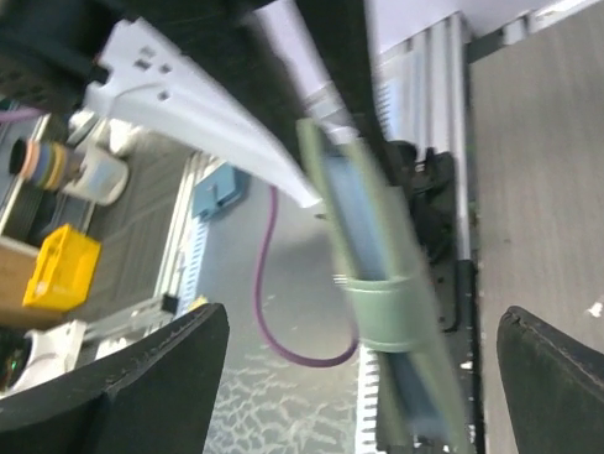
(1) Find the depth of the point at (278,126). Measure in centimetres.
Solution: about 17 cm
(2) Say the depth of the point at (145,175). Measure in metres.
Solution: about 3.50 m
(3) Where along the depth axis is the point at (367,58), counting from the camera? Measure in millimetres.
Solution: about 157 mm
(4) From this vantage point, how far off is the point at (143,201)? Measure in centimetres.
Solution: about 336 cm
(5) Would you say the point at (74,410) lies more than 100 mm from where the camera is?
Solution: nope
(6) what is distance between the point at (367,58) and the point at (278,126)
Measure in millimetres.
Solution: about 34 mm
